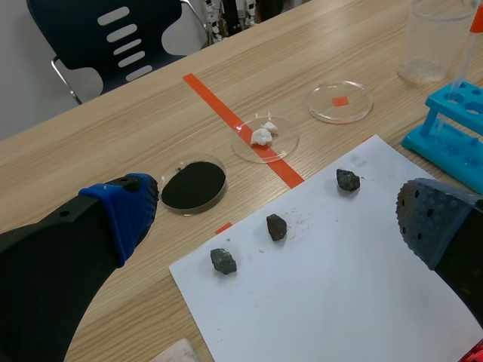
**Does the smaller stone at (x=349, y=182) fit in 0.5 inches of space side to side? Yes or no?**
no

